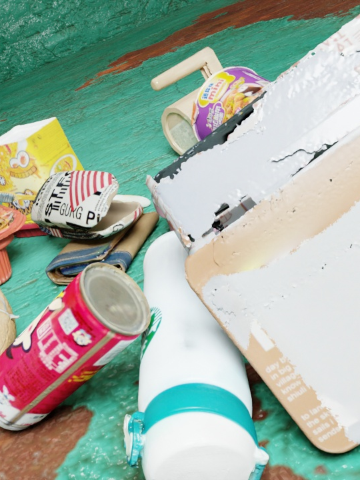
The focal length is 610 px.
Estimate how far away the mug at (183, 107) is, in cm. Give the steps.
Edges: (209, 47), (179, 154)
Actual size ≈ 14.9 cm
Size in the image = √((209 - 179)² + (154 - 47)²) = 111 px
Depth = focal length × actual size / size in the image = 610 × 14.9 / 111 = 81.9 cm
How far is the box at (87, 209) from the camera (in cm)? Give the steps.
Edges: (31, 206), (143, 206)
Actual size ≈ 11.7 cm
Size in the image = 143 - 31 = 112 px
Depth = focal length × actual size / size in the image = 610 × 11.7 / 112 = 63.7 cm
